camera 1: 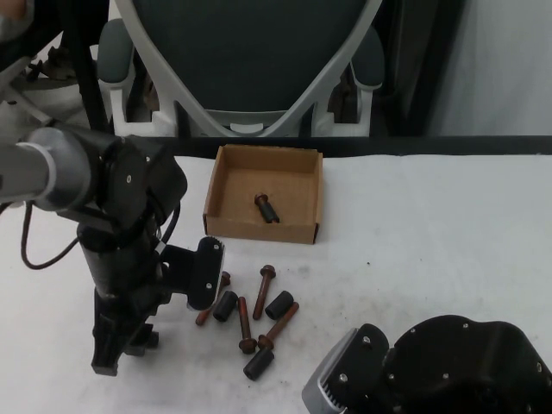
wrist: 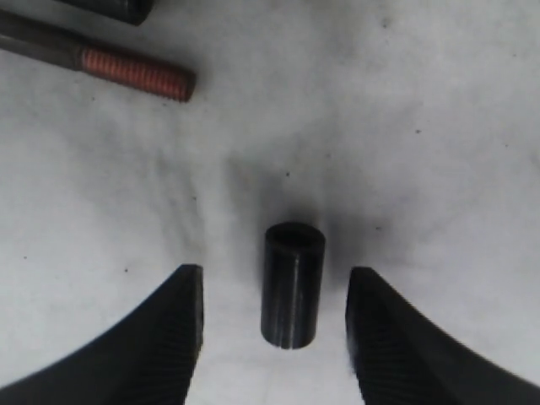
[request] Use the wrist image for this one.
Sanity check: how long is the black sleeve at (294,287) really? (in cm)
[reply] 4 cm
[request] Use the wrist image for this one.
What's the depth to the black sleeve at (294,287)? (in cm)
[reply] 12 cm
